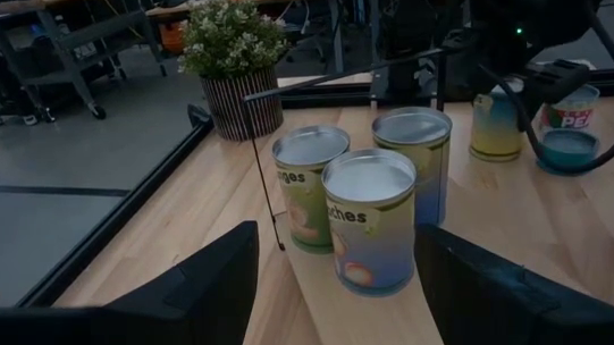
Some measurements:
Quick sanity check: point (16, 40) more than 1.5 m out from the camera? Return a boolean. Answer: true
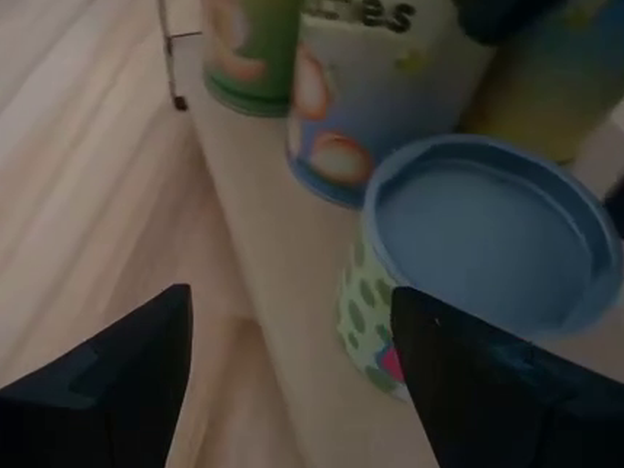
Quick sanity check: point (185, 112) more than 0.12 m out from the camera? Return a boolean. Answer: true
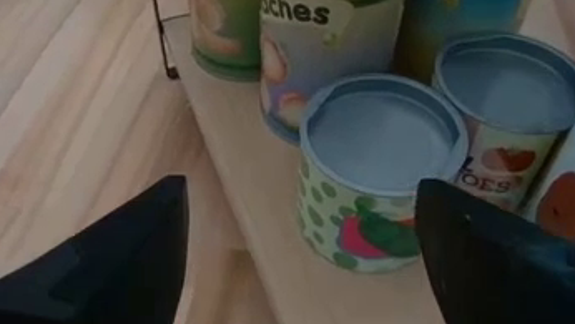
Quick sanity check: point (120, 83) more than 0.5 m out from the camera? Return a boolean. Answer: false
